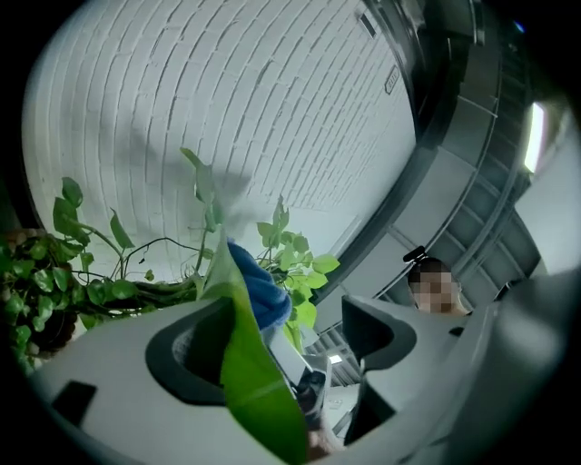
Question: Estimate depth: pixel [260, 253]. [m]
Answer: 1.103 m

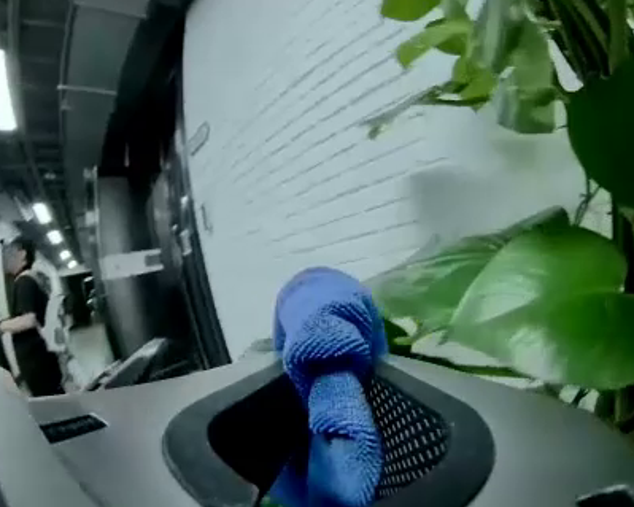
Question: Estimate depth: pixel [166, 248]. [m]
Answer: 2.795 m

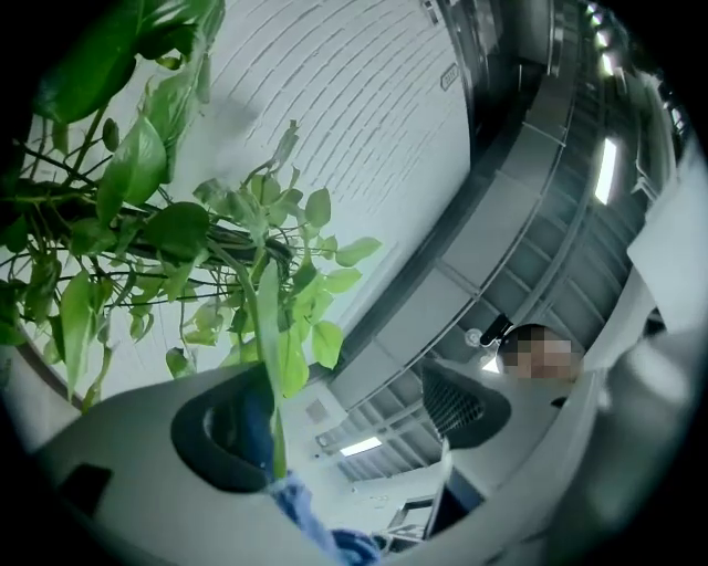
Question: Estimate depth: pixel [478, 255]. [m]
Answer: 1.522 m

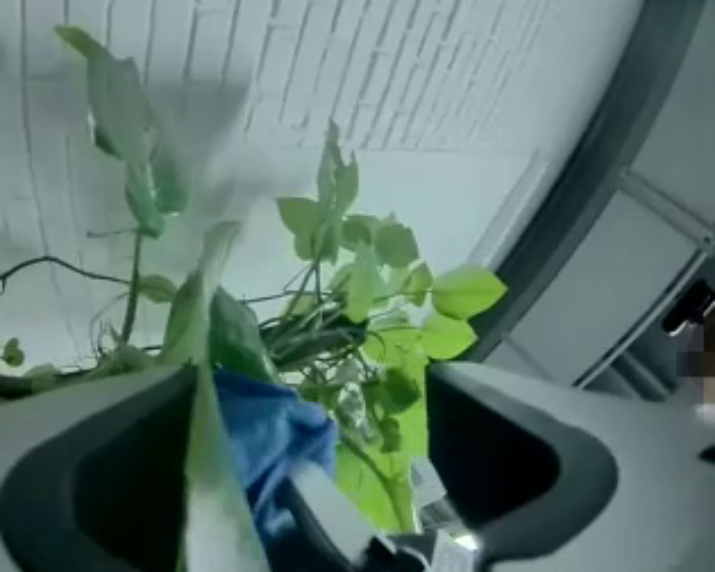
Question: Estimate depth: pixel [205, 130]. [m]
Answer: 0.559 m

